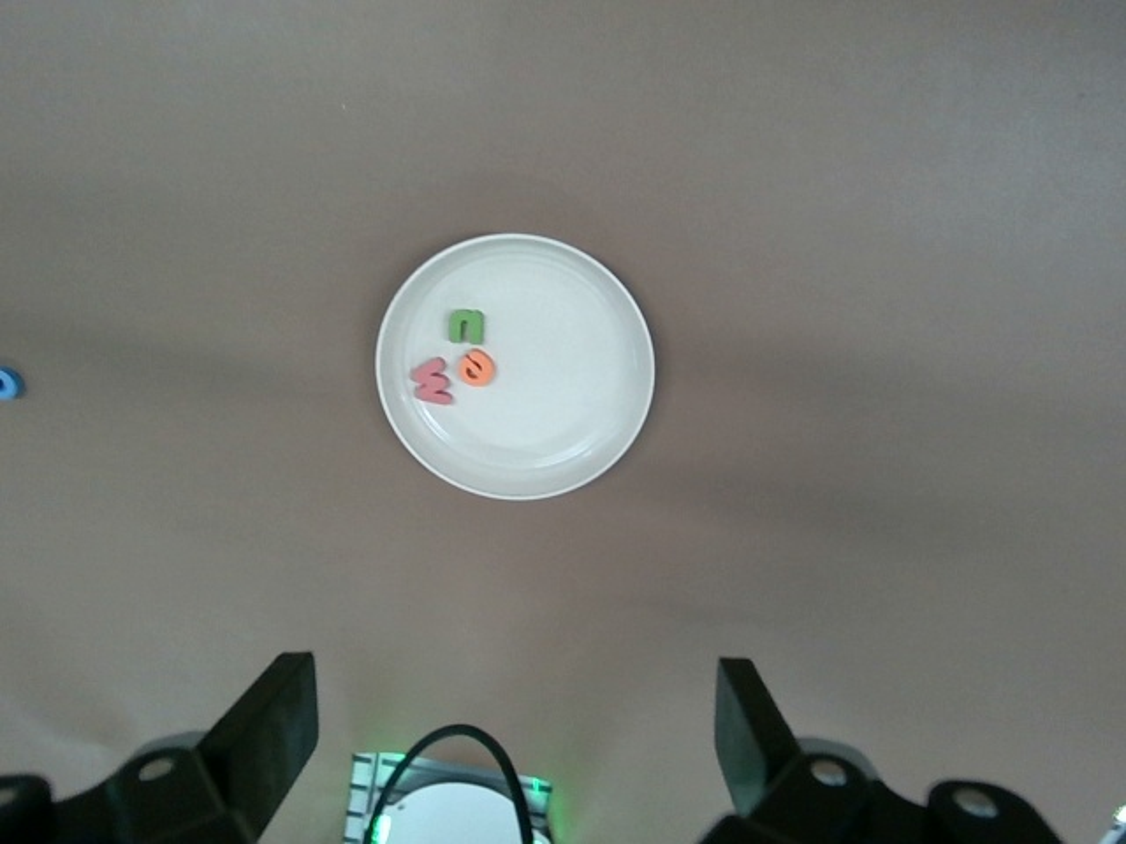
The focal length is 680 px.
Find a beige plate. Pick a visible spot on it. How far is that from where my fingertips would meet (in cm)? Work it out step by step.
Where the fingertips would meet: at (522, 672), depth ≈ 16.4 cm
Beige plate: at (518, 368), depth ≈ 50.5 cm
Ahead = object depth - fingertip depth = 50.5 - 16.4 = 34.1 cm
Right of the fingertips ≈ -2.6 cm
Down from the fingertips ≈ -10.1 cm
Total distance = √(ahead² + right² + down²) = √(34.1² + (-2.6)² + (-10.1)²) = 35.7 cm
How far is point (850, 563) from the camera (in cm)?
57.1
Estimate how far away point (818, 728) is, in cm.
63.9
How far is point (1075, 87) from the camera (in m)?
0.437
